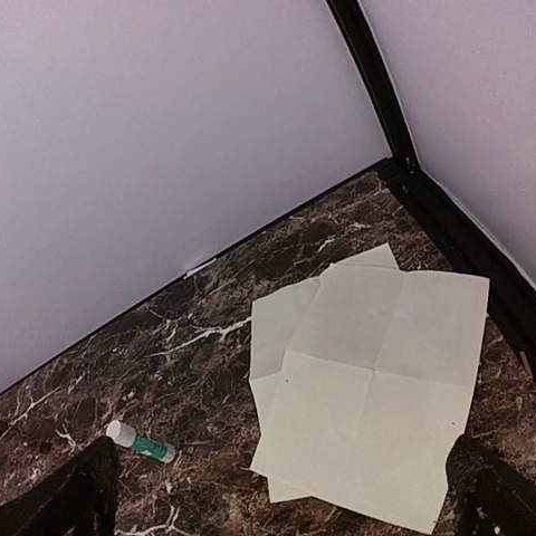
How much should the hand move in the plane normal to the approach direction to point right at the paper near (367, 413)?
right by 3.0 in / down by 6.8 in
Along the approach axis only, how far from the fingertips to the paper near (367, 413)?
roughly 7.0 in
